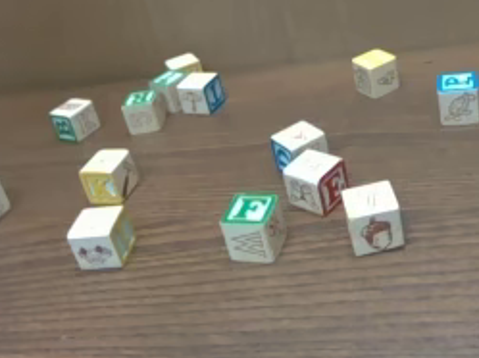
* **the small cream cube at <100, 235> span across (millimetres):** 44
